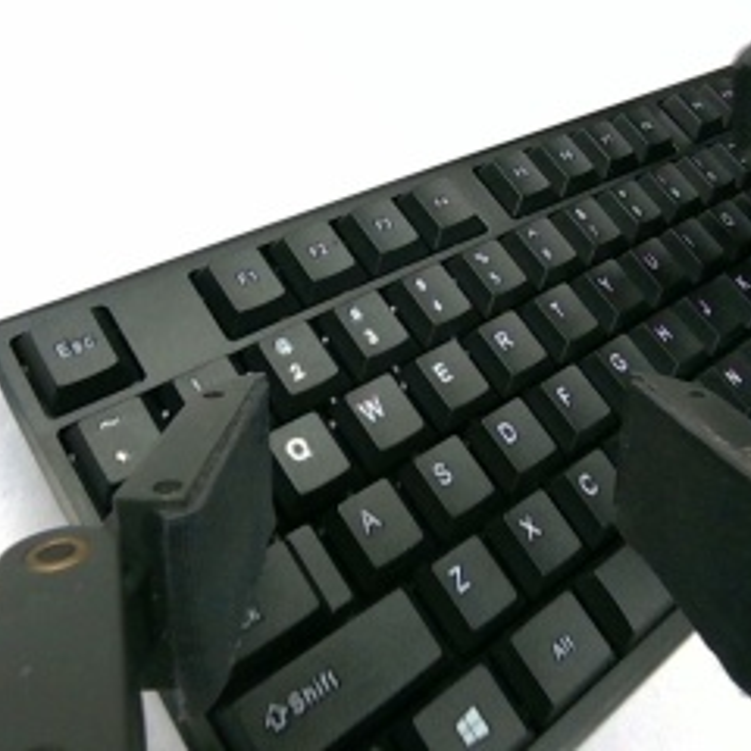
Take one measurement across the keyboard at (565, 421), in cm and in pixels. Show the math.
Actual size ≈ 13.6 cm
Endpoints: (473, 154), (652, 671)
Apparent size = √((652 - 473)² + (671 - 154)²) = 547 px
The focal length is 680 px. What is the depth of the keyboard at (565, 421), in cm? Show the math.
Distance from the camera = focal length · actual size / apparent size = 680 · 13.6 / 547 = 16.9 cm
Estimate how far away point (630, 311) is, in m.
0.175
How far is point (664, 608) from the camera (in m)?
0.142
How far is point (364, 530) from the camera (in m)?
0.129
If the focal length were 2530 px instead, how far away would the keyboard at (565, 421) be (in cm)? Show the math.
Distance from the camera = focal length · actual size / apparent size = 2530 · 13.6 / 547 = 62.9 cm
